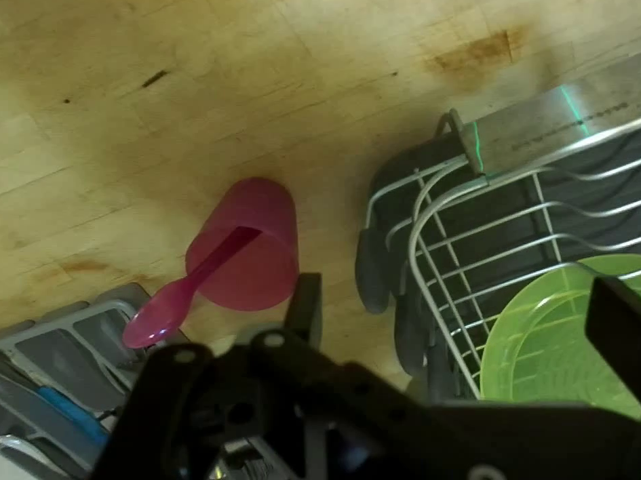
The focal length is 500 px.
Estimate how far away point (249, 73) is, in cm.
34.3
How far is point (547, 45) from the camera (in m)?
0.338
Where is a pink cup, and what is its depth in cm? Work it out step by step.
Position in the image: (251, 284)
Endpoints: (239, 181), (243, 310)
Size in pixels = sqrt((243 - 239)^2 + (310 - 181)^2) = 129 px
Actual size ≈ 9.6 cm
Depth = focal length * actual size / size in pixels = 500 * 9.6 / 129 = 37.2 cm
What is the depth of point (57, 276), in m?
0.444
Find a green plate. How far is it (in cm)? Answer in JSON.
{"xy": [543, 365], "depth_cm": 37.9}
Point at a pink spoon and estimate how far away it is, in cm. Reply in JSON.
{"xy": [161, 316], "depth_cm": 31.7}
